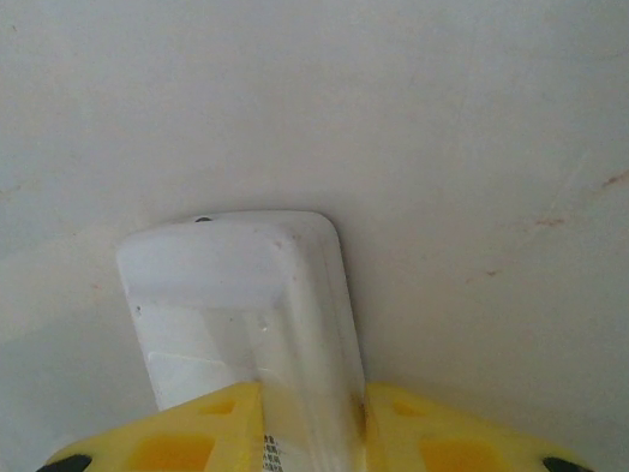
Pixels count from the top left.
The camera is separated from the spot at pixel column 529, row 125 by 66 mm.
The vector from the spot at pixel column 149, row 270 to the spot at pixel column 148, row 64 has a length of 44 mm.
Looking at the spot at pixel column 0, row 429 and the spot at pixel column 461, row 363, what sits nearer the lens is the spot at pixel column 461, row 363.
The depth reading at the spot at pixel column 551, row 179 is 66 mm.
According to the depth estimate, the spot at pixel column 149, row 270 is 96 mm from the camera.
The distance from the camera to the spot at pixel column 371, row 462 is 84 mm.
